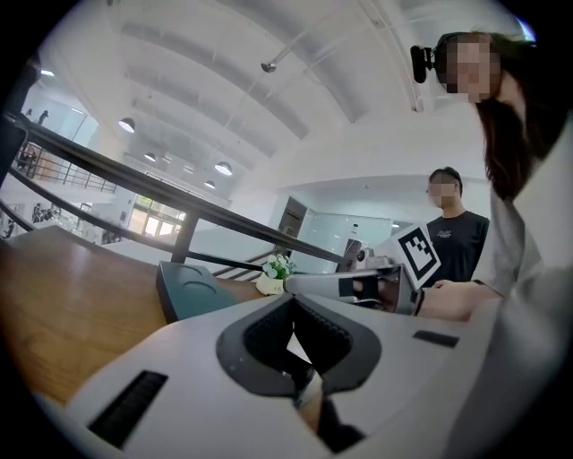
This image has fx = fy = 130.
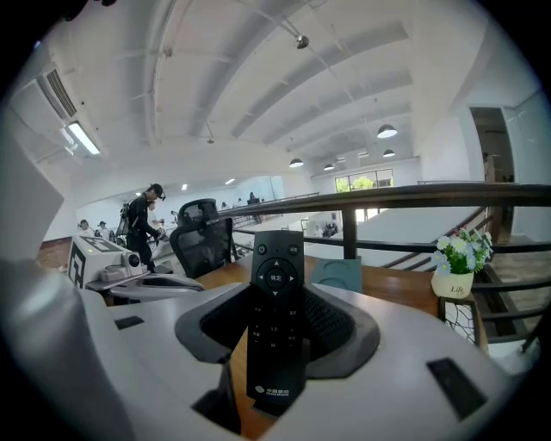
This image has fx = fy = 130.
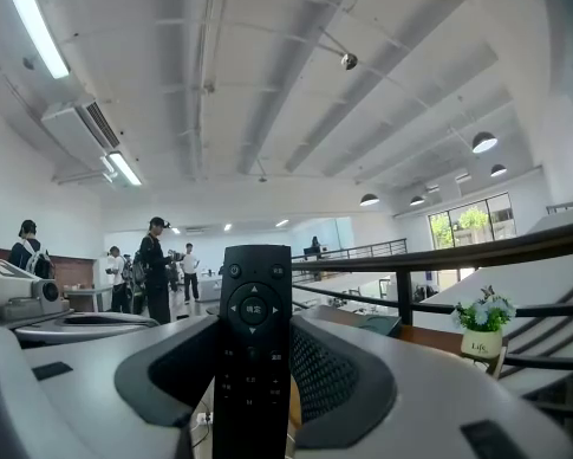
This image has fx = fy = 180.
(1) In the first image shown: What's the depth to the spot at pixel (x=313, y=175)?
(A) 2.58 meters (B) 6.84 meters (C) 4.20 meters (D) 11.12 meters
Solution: A
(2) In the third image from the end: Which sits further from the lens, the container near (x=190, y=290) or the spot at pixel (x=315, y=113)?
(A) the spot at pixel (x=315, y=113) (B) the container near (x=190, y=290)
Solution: A
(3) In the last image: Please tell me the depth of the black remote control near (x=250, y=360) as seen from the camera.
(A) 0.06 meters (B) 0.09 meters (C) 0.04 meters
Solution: B
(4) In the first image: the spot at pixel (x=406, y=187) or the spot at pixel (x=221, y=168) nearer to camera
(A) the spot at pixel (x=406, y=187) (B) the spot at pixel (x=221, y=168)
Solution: A
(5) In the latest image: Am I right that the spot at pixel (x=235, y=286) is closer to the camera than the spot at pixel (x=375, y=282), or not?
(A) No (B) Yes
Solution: B
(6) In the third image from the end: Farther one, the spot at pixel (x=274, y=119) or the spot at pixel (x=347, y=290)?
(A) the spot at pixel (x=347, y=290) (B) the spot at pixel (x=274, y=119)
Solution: B
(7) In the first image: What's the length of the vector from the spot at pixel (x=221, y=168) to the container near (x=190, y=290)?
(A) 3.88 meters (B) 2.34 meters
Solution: A
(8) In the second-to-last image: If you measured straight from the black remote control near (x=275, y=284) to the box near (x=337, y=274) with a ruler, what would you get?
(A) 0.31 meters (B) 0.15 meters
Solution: A
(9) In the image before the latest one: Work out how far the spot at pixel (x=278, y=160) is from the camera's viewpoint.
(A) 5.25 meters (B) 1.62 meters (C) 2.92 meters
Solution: A
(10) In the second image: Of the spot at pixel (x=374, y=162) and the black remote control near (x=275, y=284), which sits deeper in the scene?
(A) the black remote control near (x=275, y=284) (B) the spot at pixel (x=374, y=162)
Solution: B
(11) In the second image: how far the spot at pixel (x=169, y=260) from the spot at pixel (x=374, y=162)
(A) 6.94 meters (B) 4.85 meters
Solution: A
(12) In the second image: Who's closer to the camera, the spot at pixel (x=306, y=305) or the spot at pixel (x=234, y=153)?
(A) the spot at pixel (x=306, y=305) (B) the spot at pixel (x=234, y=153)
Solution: A
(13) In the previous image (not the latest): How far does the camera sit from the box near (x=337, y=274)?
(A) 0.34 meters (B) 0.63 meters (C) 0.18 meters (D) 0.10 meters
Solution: A
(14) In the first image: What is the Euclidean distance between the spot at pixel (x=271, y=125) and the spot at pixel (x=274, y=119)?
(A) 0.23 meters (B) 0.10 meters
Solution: A
